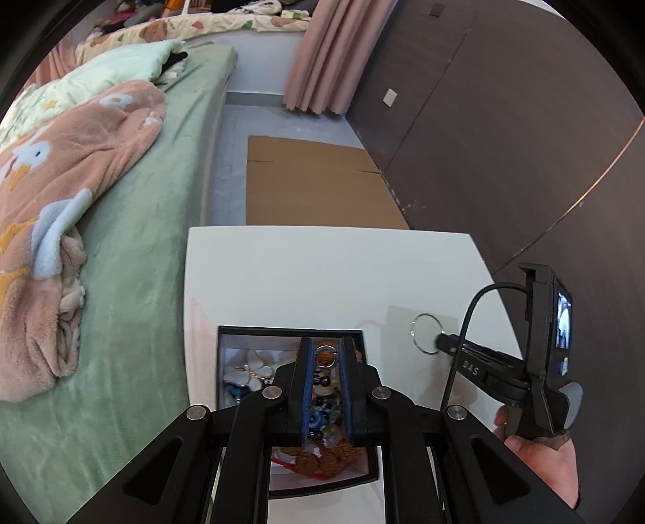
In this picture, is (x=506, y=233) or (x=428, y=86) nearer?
(x=506, y=233)

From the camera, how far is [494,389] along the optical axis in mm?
134

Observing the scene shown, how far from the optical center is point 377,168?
1214 mm

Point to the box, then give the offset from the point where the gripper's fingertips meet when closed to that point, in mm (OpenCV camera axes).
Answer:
(290, 333), offset (-23, 2, 37)

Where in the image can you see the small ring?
(325, 358)

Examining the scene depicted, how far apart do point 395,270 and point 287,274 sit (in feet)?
0.436

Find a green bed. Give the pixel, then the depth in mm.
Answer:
(153, 258), 215 mm

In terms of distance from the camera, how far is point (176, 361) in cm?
18.3

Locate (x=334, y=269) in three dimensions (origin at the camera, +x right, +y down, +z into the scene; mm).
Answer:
(11, -12, 271)

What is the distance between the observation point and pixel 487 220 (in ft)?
2.183

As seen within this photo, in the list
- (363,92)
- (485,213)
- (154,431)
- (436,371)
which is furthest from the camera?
(363,92)

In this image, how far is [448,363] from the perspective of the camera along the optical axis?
25.5 centimetres

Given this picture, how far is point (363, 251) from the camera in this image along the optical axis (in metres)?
0.296

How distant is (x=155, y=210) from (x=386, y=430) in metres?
0.315

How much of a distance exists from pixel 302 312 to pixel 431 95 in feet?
3.549

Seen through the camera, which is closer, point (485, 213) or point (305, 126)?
point (485, 213)

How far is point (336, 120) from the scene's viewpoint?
4.673 ft

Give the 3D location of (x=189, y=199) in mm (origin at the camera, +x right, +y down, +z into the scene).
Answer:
(-185, -111, 291)

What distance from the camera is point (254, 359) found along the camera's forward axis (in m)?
0.191

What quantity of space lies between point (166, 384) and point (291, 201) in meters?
0.851
